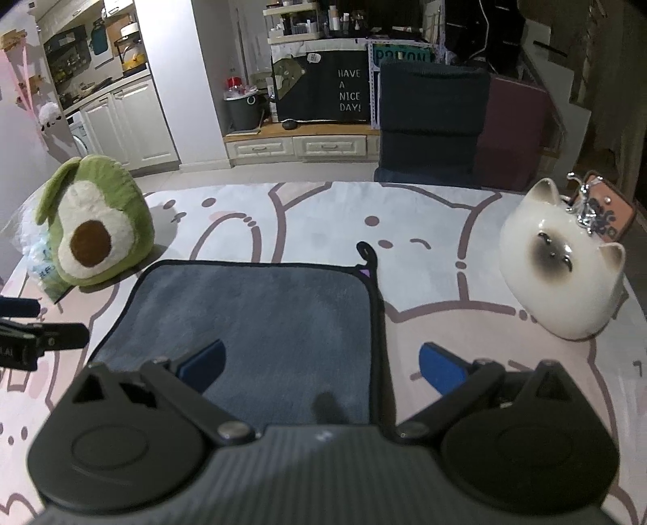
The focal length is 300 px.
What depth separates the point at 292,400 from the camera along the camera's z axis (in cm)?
22.3

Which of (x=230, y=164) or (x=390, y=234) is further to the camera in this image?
(x=230, y=164)

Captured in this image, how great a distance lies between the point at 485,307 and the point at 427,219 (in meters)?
0.149

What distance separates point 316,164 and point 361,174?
33.7 cm

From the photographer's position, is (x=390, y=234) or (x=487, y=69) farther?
(x=487, y=69)

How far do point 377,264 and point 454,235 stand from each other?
117 mm

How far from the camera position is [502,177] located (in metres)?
1.565

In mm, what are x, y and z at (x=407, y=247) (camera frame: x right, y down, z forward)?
(102, -32, 352)

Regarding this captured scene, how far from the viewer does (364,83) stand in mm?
1567

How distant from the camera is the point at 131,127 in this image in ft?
6.026

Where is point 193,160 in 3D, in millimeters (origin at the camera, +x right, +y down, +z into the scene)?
(-995, -879, 2041)

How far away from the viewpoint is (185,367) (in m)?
0.094

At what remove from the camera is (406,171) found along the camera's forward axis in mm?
1043

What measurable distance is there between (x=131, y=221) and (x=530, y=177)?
7.226 ft

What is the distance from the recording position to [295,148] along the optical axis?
1.909 meters

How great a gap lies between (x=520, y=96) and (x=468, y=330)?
5.292 feet

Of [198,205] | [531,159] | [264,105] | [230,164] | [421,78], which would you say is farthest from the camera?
[230,164]

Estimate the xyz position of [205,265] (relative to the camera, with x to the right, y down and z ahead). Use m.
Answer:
(-0.145, -0.011, 0.351)

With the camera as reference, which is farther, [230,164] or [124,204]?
[230,164]

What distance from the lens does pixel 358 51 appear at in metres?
1.407

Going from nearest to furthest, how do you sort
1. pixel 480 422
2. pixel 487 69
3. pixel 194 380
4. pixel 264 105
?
1. pixel 480 422
2. pixel 194 380
3. pixel 487 69
4. pixel 264 105

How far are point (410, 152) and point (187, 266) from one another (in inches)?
35.63

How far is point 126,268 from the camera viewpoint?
359mm
